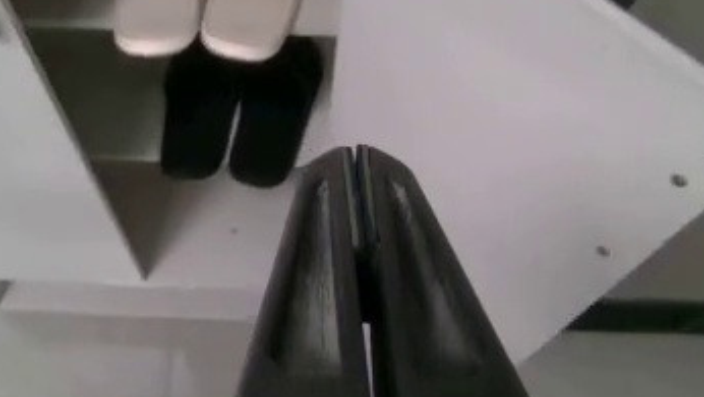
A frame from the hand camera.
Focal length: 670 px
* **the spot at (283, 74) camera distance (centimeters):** 87.0
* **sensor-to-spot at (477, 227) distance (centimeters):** 55.4
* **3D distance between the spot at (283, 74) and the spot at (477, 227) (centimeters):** 41.4
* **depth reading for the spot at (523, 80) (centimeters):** 41.5
